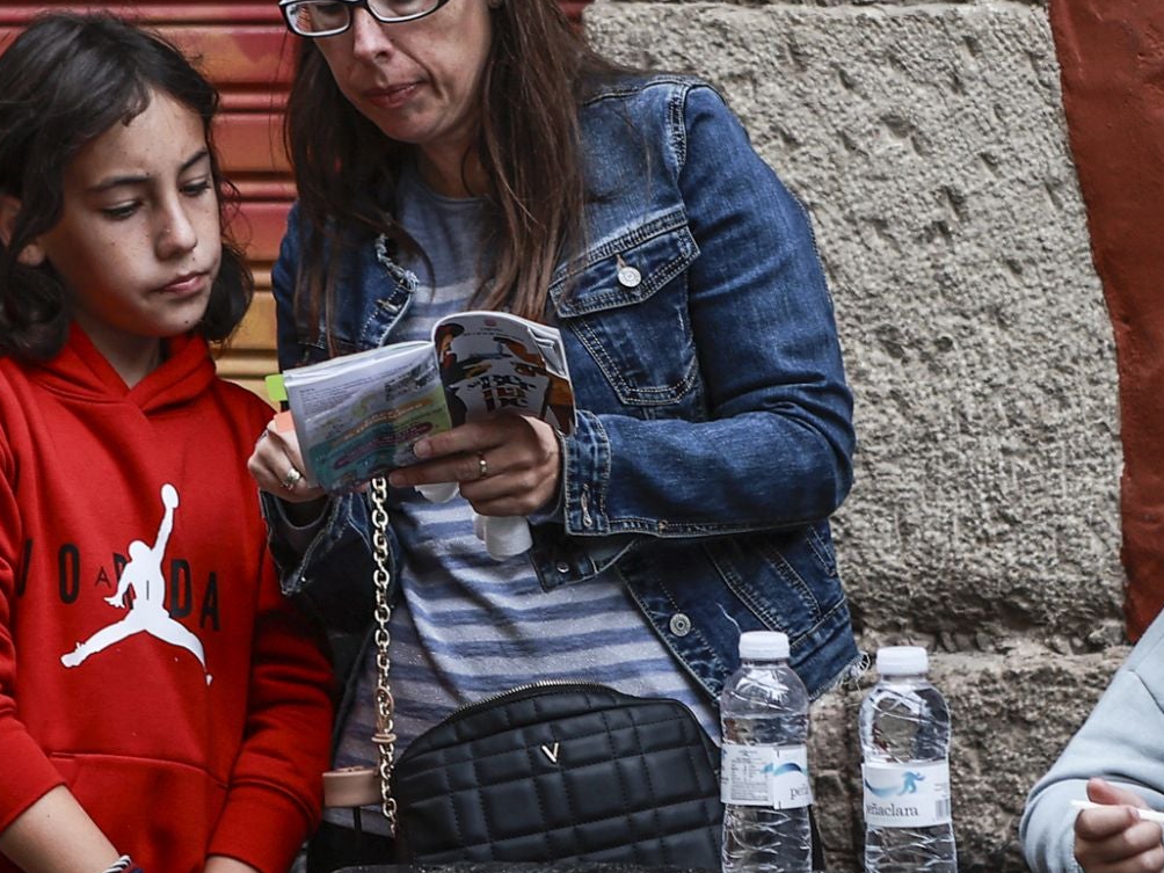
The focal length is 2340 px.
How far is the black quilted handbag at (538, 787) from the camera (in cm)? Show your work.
Opposite edges: (394, 769), (719, 779)
Actual size ≈ 37.6 cm
Apparent size = √((719 - 394)² + (779 - 769)²) = 325 px
Distance from the camera = focal length · actual size / apparent size = 2340 · 37.6 / 325 = 270.7 cm
